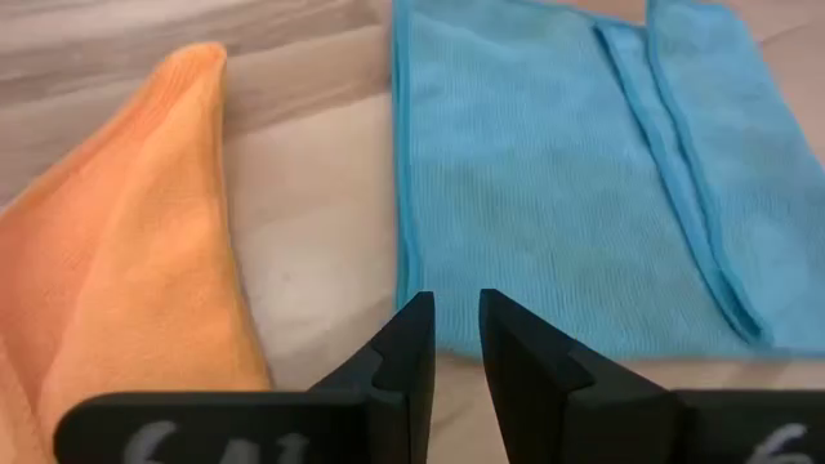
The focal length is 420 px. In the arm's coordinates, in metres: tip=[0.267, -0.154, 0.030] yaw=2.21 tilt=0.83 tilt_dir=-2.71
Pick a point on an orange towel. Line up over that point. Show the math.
Orange towel: at (124, 317)
Going straight down, the gripper lands at: (417, 344)
Offset right in the picture ≈ -0.091 m
Offset up in the picture ≈ 0.002 m
Picture right, in the arm's axes = (cos(yaw), sin(yaw)) = (cos(2.21), sin(2.21)) = (-0.597, 0.803)
Picture up, in the arm's axes = (-sin(yaw), cos(yaw)) = (-0.803, -0.597)
Move = offset right * picture right + offset up * picture up = -0.091 * (-0.597, 0.803) + 0.002 * (-0.803, -0.597) = (0.053, -0.074) m
Goal = tip + move = (0.267, -0.154) + (0.053, -0.074) = (0.320, -0.228) m
Distance to move = sqrt(0.053^2 + (-0.074)^2) = 0.091 m
Lined up before moving (within 0.02 m)? 0.091 >= 0.02, so no
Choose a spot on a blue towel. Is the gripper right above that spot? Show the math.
Blue towel: at (611, 178)
Going straight down, the gripper lands at: (417, 344)
Offset right in the picture ≈ 0.093 m
Offset up in the picture ≈ 0.080 m
Picture right, in the arm's axes = (cos(yaw), sin(yaw)) = (cos(2.21), sin(2.21)) = (-0.597, 0.803)
Picture up, in the arm's axes = (-sin(yaw), cos(yaw)) = (-0.803, -0.597)
Move = offset right * picture right + offset up * picture up = 0.093 * (-0.597, 0.803) + 0.080 * (-0.803, -0.597) = (-0.120, 0.027) m
Goal = tip + move = (0.267, -0.154) + (-0.120, 0.027) = (0.147, -0.127) m
Distance to move = sqrt((-0.120)^2 + 0.027^2) = 0.123 m
Lined up (within 0.02 m)? 0.123 >= 0.02, so no
